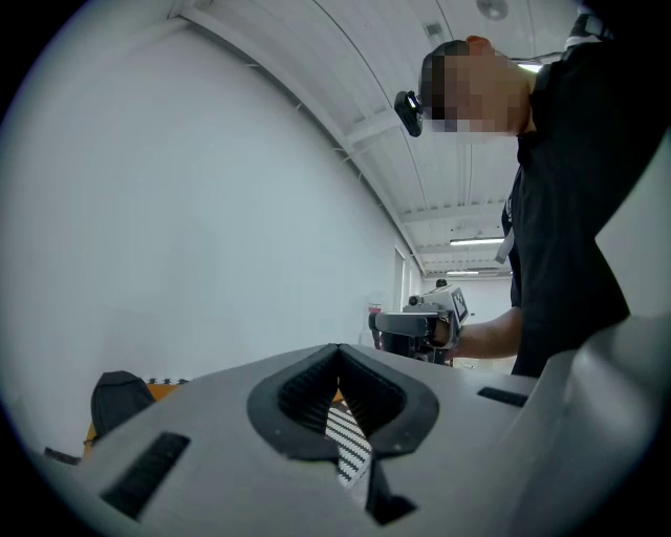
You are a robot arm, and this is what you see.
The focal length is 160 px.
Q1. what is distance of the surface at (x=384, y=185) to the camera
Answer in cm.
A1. It's roughly 210.3 cm from the lens.

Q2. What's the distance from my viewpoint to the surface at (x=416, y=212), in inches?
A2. I'd say 101.6 in.

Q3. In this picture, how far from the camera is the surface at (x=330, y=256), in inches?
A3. 54.8 in or so.

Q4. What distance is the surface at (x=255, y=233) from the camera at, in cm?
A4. Close to 84.1 cm.

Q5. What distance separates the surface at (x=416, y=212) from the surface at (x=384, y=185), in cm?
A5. Straight line: 91.0 cm.

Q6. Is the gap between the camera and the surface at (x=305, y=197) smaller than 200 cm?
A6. Yes.

